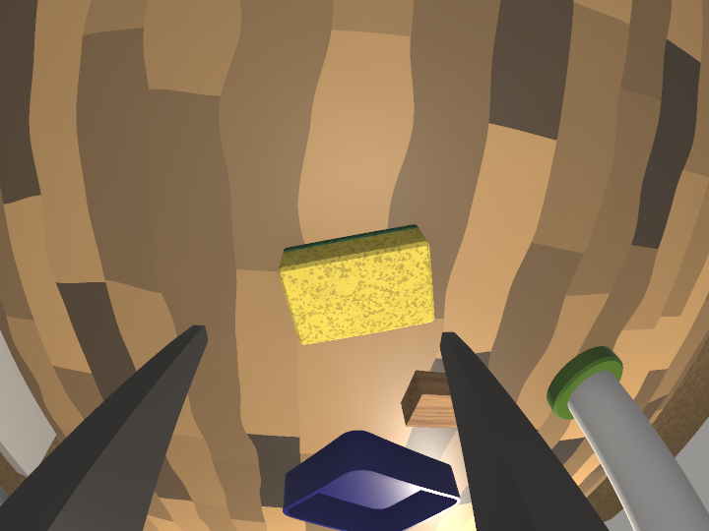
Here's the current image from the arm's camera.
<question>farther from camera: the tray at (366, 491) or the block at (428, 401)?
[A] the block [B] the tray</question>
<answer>B</answer>
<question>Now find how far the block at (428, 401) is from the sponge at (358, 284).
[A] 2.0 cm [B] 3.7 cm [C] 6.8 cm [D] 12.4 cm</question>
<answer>D</answer>
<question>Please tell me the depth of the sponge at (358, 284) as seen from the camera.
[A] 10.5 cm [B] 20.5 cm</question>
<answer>B</answer>
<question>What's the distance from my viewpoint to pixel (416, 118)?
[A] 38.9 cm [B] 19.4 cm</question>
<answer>B</answer>
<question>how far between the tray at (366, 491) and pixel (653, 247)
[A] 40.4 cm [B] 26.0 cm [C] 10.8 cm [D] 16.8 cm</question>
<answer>A</answer>
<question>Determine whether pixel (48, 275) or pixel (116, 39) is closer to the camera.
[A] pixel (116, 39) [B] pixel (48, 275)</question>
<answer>A</answer>
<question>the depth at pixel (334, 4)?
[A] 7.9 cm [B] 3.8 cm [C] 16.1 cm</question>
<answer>C</answer>
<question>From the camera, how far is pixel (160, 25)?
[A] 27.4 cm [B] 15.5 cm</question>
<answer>B</answer>
